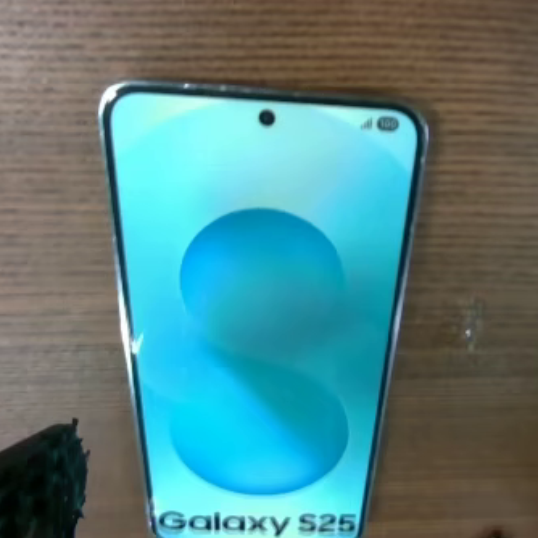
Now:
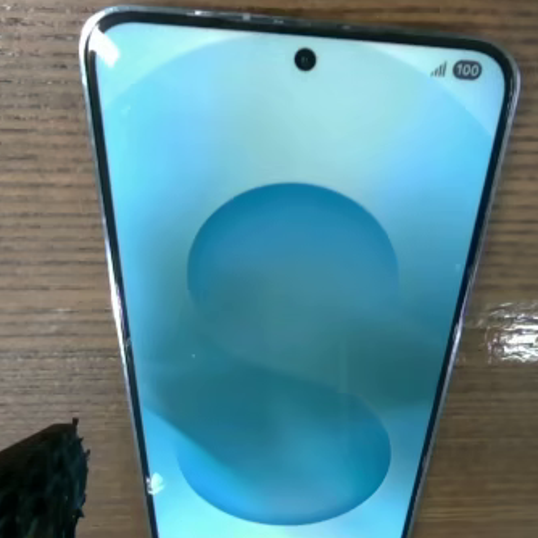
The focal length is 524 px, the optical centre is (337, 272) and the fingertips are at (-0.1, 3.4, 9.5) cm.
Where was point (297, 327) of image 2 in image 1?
[267, 325]
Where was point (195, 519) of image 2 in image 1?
[186, 492]
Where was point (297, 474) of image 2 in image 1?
[271, 450]
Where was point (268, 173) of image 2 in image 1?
[241, 201]
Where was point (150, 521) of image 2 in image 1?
[148, 496]
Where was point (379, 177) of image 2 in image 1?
[325, 204]
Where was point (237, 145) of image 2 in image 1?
[217, 181]
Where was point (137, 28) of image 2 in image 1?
[141, 97]
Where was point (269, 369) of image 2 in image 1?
[246, 361]
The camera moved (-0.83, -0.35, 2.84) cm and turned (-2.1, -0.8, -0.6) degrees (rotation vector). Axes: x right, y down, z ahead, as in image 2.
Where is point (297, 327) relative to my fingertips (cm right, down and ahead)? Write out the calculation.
Same point in image 1: (267, 325)
Lens distortion: small
With the camera's turn undone = (267, 325) rotated by (2.1, 0.8, 0.6) degrees = (274, 305)
Shift in x = 274 - 297 = -23 px
Pixels from centre = 274 - 337 = -63 px
Depth = (focal length * move right - pixels from centre * move ahead) / shift = (524 * (-0.83) - (-63) * 2.84) / (-23) = (-434.92 - (-178.92)) / (-23) = -256 / (-23) = 11.1 cm
Right of the camera = (x - centre x) * depth / focal length = (297 - 337) * 11.1 / 524 = -0.8 cm
Down from the camera = (y - centre y) * depth / focal length = (327 - 272) * 11.1 / 524 = 1.2 cm
Offset = (right, down, depth) - fingertips = (-0.8, 1.2, 11.1) - (-0.1, 3.4, 9.5) = (-0.7, -2.2, 1.6) cm
If I closed now, would that point be between the fingertips? no
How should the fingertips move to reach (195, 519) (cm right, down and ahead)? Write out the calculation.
Same point in image 1: (186, 492)
Lens distortion: small
With the camera's turn undone = (186, 492) rotated by (2.1, 0.8, 0.6) degrees = (194, 467)
Shift in y = 467 - 519 = -52 px
Pixels from centre = 467 - 272 = 195 px
Depth = (focal length * move down - pixels from centre * move ahead) / shift = (524 * (-0.35) - 195 * 2.84) / (-52) = (-183.4 - 553.8) / (-52) = -737.2 / (-52) = 14.2 cm
Right of the camera = (x - centre x) * depth / focal length = (195 - 337) * 14.2 / 524 = -3.8 cm
Down from the camera = (y - centre y) * depth / focal length = (519 - 272) * 14.2 / 524 = 6.7 cm
Offset = (right, down, depth) - fingertips = (-3.8, 6.7, 14.2) - (-0.1, 3.4, 9.5) = (-3.7, 3.3, 4.7) cm
If I closed now, would that point be between the fingertips? no
